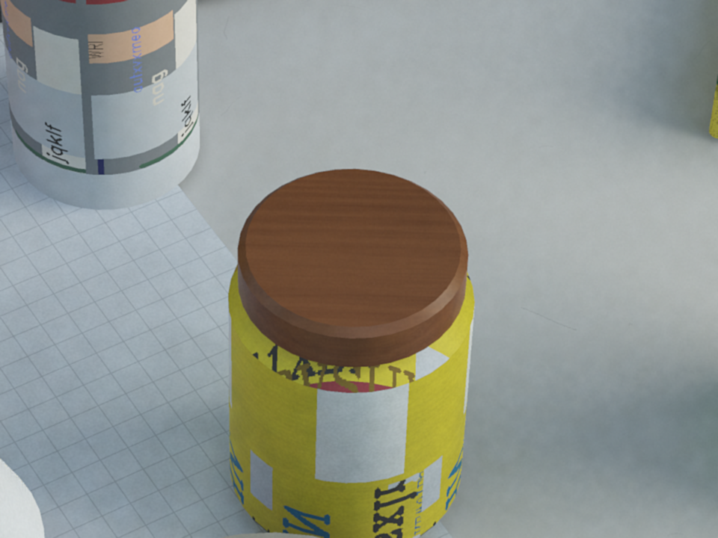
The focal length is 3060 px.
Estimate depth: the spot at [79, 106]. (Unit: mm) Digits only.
879
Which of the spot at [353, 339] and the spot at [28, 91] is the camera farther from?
spot at [28, 91]
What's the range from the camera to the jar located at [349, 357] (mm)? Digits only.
762
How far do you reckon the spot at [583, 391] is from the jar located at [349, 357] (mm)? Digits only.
128
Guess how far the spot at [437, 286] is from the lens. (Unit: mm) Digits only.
766
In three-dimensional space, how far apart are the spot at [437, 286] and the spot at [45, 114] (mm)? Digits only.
170
